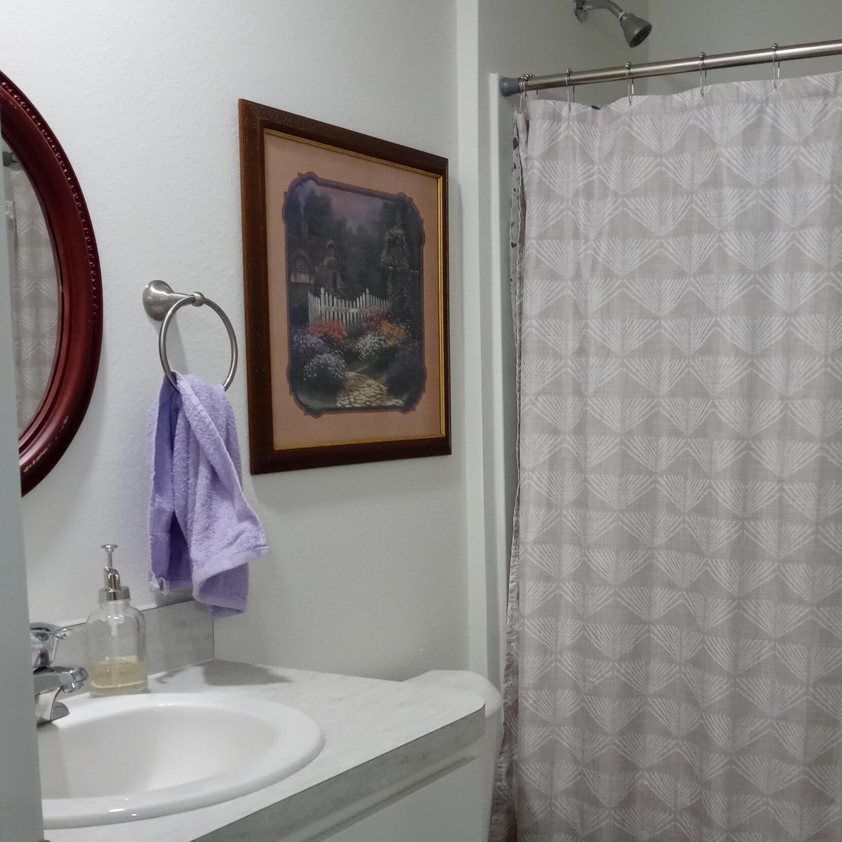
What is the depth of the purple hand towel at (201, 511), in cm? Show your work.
Endpoints: (212, 384), (212, 613)
True size: about 35.2 cm
Size in pixels = 613 - 384 = 229 px
Focal length: about 1230 px
Depth = focal length * true size / size in pixels = 1230 * 35.2 / 229 = 189.1 cm
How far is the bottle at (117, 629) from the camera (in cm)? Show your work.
Endpoints: (111, 544), (117, 694)
True size: about 21.3 cm
Size in pixels = sqrt((117 - 111)^2 + (694 - 544)^2) = 150 px
Depth = focal length * true size / size in pixels = 1230 * 21.3 / 150 = 174.7 cm
